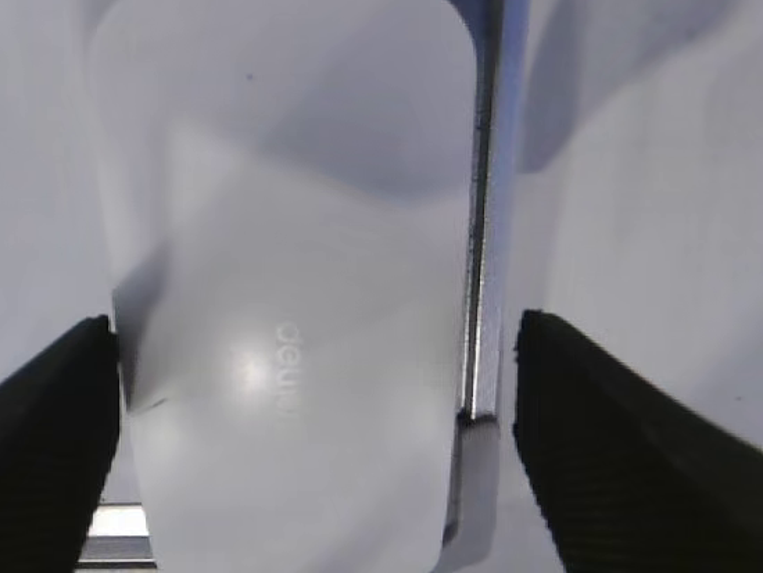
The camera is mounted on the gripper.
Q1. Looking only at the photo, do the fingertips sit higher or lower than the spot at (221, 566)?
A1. higher

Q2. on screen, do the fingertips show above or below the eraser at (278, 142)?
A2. below

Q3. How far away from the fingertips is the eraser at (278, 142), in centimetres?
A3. 4 centimetres

